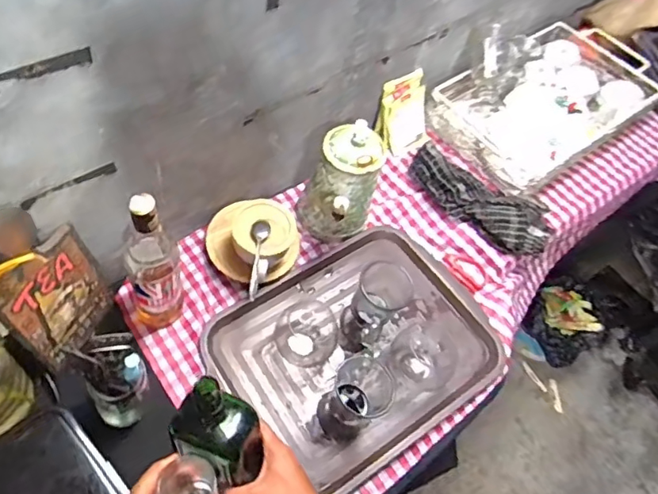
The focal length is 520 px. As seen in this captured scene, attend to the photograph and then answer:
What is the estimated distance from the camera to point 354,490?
76.5 cm

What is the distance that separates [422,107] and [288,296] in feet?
1.520

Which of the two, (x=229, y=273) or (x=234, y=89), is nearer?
(x=234, y=89)

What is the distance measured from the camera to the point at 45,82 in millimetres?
475

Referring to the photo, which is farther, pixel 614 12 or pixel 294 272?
pixel 614 12

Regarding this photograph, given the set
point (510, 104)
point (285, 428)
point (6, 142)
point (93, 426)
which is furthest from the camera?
point (510, 104)

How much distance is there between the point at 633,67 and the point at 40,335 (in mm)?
1243

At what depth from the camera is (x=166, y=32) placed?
0.527 meters

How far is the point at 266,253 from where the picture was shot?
31.11 inches

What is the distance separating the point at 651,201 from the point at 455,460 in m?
0.836

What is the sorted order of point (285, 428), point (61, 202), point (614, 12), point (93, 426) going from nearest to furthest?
point (61, 202)
point (93, 426)
point (285, 428)
point (614, 12)

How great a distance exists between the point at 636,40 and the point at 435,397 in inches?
35.84

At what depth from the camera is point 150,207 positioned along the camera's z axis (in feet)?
1.891

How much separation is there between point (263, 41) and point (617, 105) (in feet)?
2.768

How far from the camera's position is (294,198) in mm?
989

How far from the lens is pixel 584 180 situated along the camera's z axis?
3.675 ft

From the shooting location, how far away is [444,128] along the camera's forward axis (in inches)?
41.79

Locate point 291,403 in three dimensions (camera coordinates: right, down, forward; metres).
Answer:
(-0.061, 0.230, 0.799)

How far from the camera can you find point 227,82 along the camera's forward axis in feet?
2.145

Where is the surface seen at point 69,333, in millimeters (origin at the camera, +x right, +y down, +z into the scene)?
(-383, 129, 732)

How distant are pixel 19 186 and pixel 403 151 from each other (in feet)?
2.302

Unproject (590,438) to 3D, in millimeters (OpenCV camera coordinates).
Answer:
(736, 546, 1723)

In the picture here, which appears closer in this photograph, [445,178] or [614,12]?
[445,178]
